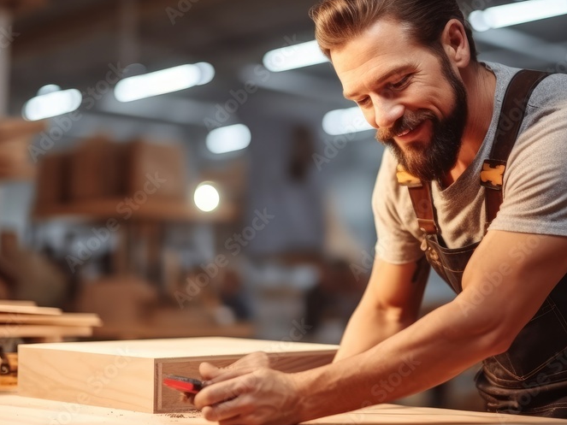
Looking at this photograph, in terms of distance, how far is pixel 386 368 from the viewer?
4.01 feet

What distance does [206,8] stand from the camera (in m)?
6.40

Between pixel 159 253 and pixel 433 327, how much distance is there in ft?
13.0

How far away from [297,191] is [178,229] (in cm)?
90

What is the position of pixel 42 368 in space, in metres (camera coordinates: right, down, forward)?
(-0.50, 0.33, 1.60)

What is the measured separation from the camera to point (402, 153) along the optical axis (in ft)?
5.11

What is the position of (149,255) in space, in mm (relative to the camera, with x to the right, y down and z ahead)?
(-848, 270, 4856)

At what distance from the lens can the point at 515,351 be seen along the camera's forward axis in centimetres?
158

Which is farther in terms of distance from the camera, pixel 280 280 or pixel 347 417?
pixel 280 280

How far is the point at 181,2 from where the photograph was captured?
19.0 ft

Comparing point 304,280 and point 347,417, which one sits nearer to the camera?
point 347,417

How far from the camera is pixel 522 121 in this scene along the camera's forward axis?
140cm

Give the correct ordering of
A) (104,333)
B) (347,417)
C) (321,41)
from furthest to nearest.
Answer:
1. (104,333)
2. (321,41)
3. (347,417)

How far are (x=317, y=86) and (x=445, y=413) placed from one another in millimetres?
5051

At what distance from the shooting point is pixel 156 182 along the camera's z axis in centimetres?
403

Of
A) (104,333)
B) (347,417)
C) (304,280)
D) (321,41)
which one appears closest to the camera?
(347,417)

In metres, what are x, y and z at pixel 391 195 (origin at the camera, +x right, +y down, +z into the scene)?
(0.25, -0.04, 1.75)

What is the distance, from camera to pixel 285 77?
6413mm

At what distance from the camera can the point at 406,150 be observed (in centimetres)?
154

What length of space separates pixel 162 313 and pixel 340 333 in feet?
5.82

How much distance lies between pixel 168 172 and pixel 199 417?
9.42 feet

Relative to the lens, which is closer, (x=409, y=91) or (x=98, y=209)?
(x=409, y=91)

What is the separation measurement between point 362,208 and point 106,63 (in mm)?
2840
